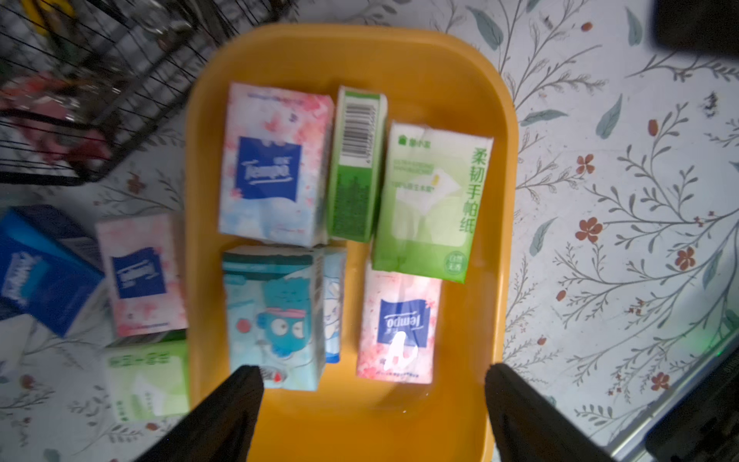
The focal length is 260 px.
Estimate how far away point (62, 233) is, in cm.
17.7
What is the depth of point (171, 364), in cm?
17.3
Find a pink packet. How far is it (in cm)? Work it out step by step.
Location: (401, 297)
Edge pixels: (362, 321), (435, 328)
Apparent size = √((435 − 362)² + (328 − 321)²) = 73 px
True size ≈ 4.6 cm
Depth = focal length × true size ÷ apparent size = 260 × 4.6 ÷ 73 = 16.4 cm
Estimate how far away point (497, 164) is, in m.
0.130
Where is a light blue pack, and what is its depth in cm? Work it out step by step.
Location: (273, 278)
Edge pixels: (272, 247), (276, 387)
Apparent size = √((276 − 272)² + (387 − 247)²) = 140 px
True size ≈ 7.5 cm
Depth = focal length × true size ÷ apparent size = 260 × 7.5 ÷ 140 = 13.9 cm
